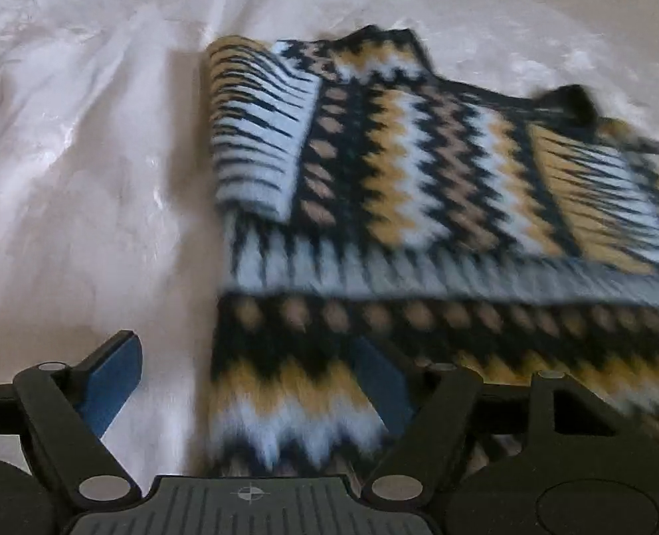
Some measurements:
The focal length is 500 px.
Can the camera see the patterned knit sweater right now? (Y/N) Y
